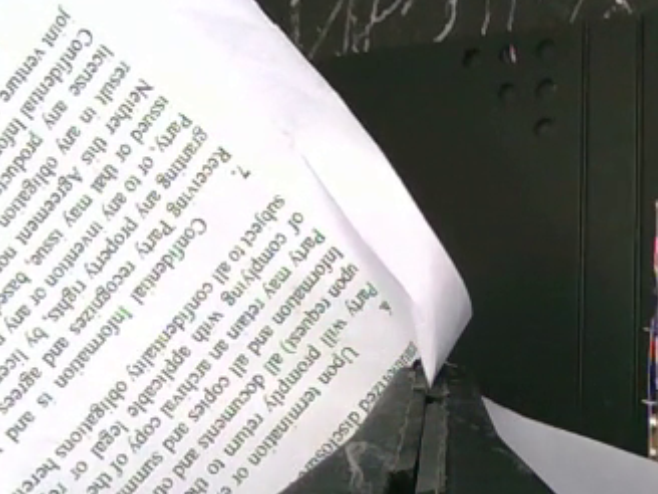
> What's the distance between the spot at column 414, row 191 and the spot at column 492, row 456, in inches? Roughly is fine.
10 inches
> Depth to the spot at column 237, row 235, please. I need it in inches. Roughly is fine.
6 inches
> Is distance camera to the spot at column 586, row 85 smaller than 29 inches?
Yep
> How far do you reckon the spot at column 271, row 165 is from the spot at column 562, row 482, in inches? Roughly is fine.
3 inches
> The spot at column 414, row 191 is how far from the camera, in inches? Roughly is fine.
13 inches
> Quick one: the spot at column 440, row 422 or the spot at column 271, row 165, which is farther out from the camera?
The spot at column 271, row 165
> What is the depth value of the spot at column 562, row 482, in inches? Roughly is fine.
6 inches
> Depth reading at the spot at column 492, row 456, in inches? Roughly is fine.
4 inches
